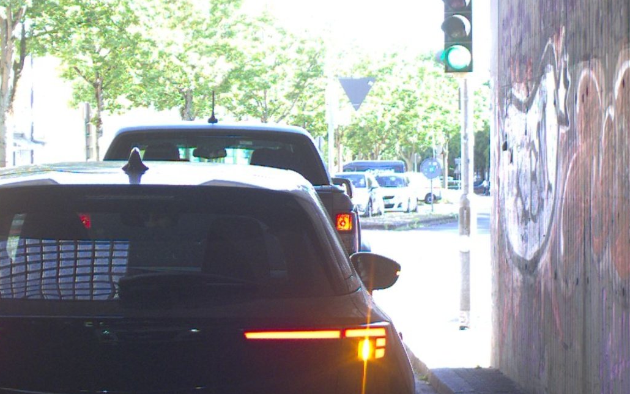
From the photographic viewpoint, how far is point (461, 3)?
1866 centimetres

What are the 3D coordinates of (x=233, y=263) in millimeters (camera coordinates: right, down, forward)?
(-238, 194, 6074)

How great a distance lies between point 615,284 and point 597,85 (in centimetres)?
114

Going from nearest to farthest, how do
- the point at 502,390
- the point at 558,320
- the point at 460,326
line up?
the point at 558,320 < the point at 502,390 < the point at 460,326

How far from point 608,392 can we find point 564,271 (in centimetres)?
170

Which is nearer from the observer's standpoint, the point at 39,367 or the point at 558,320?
the point at 39,367

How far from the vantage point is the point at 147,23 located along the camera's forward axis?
195 feet

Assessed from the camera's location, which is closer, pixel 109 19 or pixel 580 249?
pixel 580 249

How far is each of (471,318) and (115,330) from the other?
14.9m

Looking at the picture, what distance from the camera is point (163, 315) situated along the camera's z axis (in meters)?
5.83

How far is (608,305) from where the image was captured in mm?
10958

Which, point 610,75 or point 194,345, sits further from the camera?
point 610,75

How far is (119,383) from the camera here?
585cm

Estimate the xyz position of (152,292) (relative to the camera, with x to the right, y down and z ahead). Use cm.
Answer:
(-46, 27, 591)

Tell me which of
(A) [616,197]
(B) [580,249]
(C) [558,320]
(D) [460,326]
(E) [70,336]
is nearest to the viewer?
(E) [70,336]

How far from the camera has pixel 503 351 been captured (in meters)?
16.8

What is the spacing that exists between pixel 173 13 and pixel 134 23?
74.1 inches

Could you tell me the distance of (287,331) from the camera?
5.93 metres

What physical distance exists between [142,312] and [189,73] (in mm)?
63921

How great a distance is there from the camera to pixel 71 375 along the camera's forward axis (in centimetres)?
582

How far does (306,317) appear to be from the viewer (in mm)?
5997

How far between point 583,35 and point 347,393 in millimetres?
6198

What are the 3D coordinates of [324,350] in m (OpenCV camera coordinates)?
(0.03, 0.43, 5.93)
